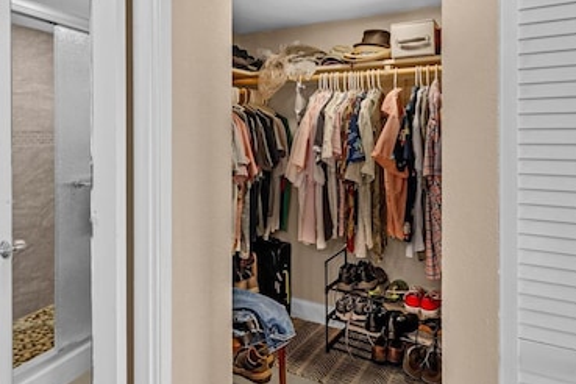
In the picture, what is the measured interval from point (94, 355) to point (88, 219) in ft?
1.47

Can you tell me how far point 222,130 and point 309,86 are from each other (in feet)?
5.80

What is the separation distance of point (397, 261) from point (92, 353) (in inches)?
86.3

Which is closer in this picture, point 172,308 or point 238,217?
point 172,308

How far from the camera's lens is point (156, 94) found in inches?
56.4

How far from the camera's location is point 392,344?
2921 mm

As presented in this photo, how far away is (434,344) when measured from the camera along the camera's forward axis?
2.73 metres

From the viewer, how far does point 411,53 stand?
2.70 m

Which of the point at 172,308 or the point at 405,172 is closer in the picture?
the point at 172,308

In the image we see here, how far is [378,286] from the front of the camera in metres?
3.14

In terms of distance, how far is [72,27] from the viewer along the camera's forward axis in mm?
1493

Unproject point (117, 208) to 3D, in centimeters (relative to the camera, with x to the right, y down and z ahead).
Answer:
(-53, 5, 144)

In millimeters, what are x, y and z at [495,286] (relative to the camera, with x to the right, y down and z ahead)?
(439, 197, 1016)

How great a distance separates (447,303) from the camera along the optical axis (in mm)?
1091

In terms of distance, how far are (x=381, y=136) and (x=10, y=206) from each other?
1.95m

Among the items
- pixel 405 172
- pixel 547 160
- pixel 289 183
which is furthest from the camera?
pixel 289 183

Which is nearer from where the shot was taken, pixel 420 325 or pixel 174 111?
pixel 174 111

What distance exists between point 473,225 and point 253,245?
8.25ft

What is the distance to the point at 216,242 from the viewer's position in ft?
5.86

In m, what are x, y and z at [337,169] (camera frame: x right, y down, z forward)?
(0.33, -0.16, 3.09)

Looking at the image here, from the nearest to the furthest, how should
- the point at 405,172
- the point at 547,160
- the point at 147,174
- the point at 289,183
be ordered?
the point at 547,160 → the point at 147,174 → the point at 405,172 → the point at 289,183

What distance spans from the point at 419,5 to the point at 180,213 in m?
2.19

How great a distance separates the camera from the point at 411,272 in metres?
3.21
